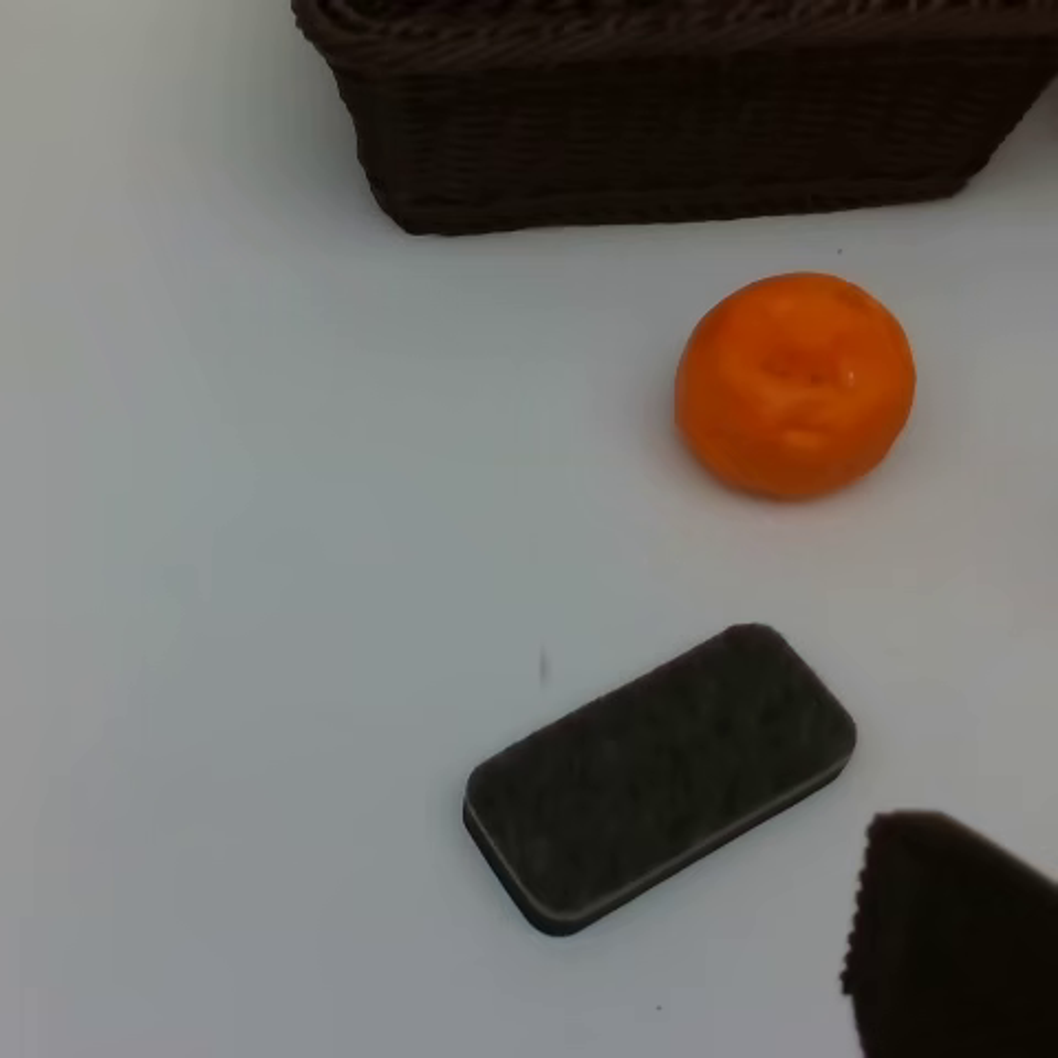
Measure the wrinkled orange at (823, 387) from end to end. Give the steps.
True size ~ 7.4 cm
Edges: (675, 387), (915, 387)
Size in pixels = 915 - 675 = 240 px
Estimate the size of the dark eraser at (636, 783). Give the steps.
True size ~ 11.4 cm
Edges: (493, 868), (817, 677)
Size in pixels = sqrt((817 - 493)**2 + (868 - 677)**2) = 376 px
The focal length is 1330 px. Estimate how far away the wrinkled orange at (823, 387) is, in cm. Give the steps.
Distance = focal length * true size / size in pixels = 1330 * 7.4 / 240 = 41.0 cm
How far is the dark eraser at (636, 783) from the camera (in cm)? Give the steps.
Distance = focal length * true size / size in pixels = 1330 * 11.4 / 376 = 40.3 cm
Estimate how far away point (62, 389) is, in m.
0.479
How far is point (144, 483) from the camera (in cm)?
45.5
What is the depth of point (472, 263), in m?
0.515
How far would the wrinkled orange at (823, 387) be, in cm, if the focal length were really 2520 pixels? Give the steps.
Distance = focal length * true size / size in pixels = 2520 * 7.4 / 240 = 77.7 cm
